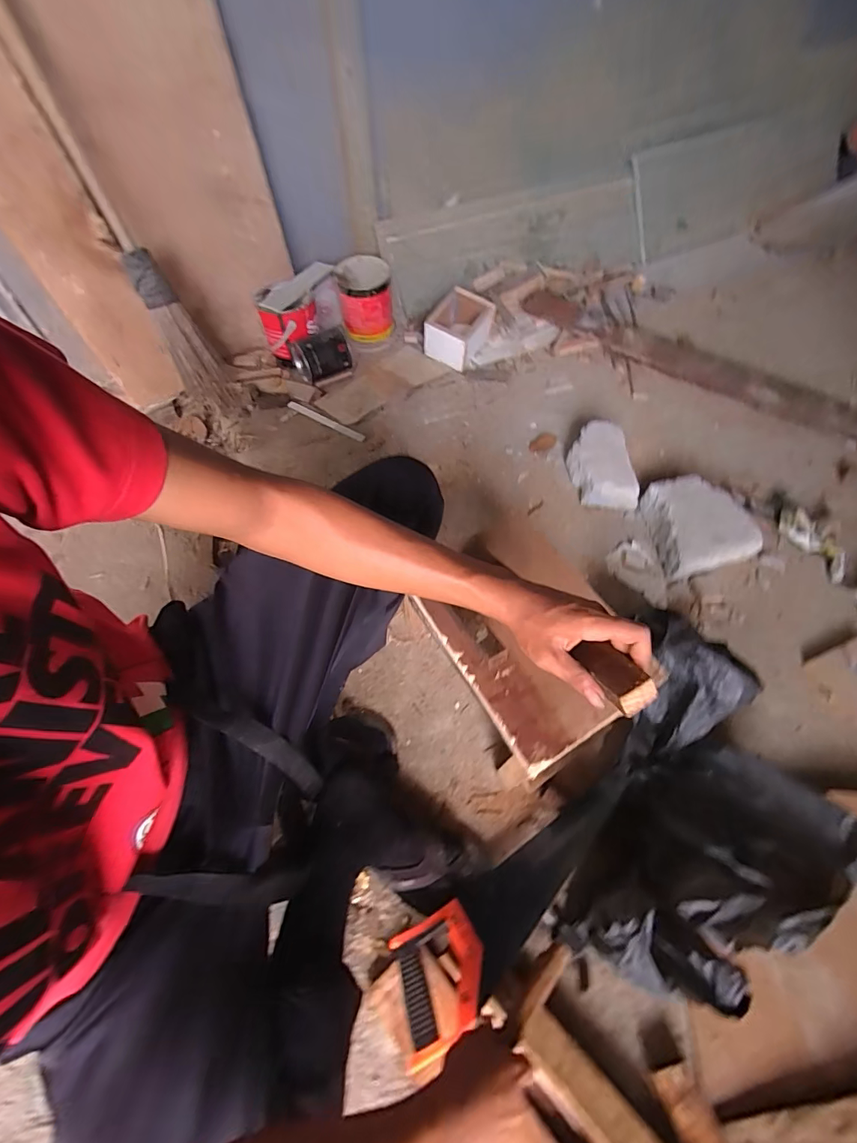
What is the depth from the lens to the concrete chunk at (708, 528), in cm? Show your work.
Edge pixels: (651, 542), (748, 511)
Actual span parallel to the image plane ~ 21.1 cm
Span in pixels = sqrt((748 - 651)**2 + (542 - 511)**2) = 102 px
Focal length ~ 440 px
Distance = focal length * actual span / span in pixels = 440 * 21.1 / 102 = 91.0 cm
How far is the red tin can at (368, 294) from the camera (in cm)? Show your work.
Edge pixels: (360, 254), (373, 344)
Actual span parallel to the image plane ~ 25.7 cm
Span in pixels = sqrt((373 - 360)**2 + (344 - 254)**2) = 91 px
Distance = focal length * actual span / span in pixels = 440 * 25.7 / 91 = 124.3 cm
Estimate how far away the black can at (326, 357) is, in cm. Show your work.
Edge pixels: (293, 367), (350, 347)
Actual span parallel to the image plane ~ 15.8 cm
Span in pixels = sqrt((350 - 293)**2 + (367 - 347)**2) = 60 px
Distance = focal length * actual span / span in pixels = 440 * 15.8 / 60 = 115.9 cm
